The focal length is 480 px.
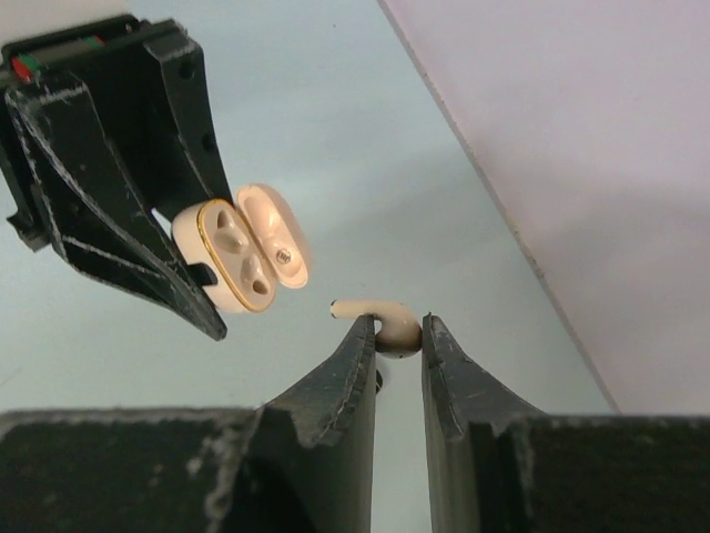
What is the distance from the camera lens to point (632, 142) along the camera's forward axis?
22.51 inches

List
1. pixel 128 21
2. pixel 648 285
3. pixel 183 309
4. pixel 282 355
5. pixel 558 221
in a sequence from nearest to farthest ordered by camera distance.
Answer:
1. pixel 128 21
2. pixel 183 309
3. pixel 282 355
4. pixel 648 285
5. pixel 558 221

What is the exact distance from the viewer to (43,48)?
0.590 feet

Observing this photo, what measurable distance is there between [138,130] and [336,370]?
0.17 metres

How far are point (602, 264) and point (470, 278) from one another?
0.634 feet

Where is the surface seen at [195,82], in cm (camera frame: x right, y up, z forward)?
(-6.6, 7.7, 20.6)

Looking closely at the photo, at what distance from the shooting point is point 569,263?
2.310 feet

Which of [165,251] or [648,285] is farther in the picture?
[648,285]

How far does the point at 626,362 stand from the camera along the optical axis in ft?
2.24

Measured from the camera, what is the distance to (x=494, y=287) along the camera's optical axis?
69.7 centimetres

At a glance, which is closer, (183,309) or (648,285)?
(183,309)

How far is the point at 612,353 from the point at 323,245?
473 millimetres

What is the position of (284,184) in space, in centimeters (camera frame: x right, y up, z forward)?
(-8.7, 10.3, 61.3)

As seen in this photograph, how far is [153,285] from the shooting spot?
0.766ft

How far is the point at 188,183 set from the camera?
8.97 inches

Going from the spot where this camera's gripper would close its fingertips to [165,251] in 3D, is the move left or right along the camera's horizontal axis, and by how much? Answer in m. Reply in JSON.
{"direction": "left", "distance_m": 0.094}

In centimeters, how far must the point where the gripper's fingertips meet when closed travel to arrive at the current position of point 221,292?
10.0

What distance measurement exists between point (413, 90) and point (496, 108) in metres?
0.14

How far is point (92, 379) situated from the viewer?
46.2cm

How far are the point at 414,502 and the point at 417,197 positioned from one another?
403 millimetres

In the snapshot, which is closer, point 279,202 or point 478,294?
point 279,202

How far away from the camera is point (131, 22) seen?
197 mm

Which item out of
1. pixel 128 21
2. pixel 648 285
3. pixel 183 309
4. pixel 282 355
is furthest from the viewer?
pixel 648 285

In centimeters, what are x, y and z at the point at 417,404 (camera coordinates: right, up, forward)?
(7.8, -17.0, 58.2)

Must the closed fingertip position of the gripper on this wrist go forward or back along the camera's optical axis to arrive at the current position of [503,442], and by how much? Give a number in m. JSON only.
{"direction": "back", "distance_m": 0.108}

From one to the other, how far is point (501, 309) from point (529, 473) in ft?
2.26

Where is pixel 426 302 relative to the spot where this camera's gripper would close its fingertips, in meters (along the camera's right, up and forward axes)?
(0.083, -0.031, 0.491)
